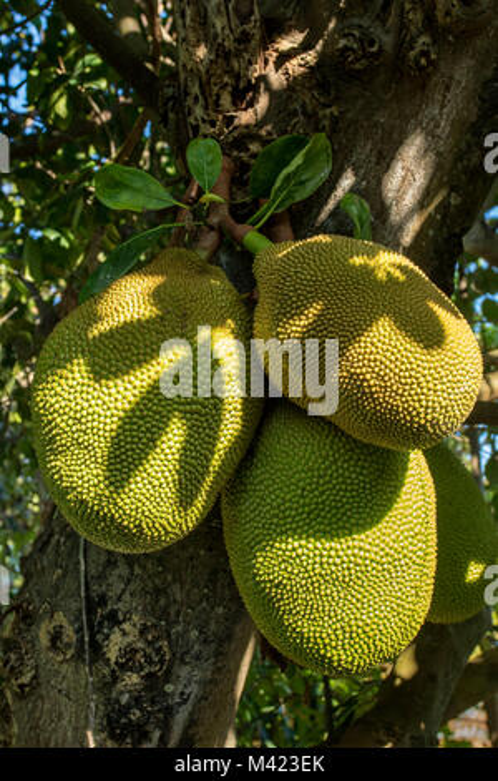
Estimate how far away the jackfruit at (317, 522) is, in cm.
96.4
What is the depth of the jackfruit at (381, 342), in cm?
92.5
